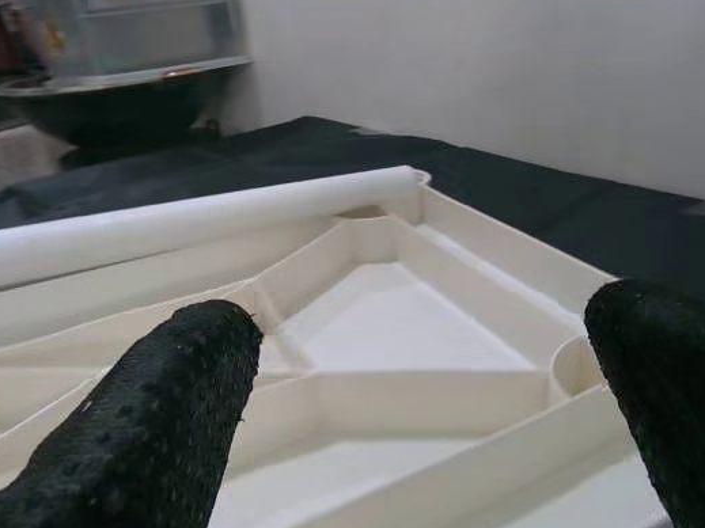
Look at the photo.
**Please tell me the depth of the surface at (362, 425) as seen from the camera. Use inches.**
9.1

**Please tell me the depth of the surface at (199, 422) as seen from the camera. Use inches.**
3.0

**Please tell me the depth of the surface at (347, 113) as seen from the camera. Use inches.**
32.9

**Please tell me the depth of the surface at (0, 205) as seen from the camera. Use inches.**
24.9

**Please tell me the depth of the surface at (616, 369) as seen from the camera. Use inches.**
3.4

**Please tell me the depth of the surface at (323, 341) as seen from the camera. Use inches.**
12.4

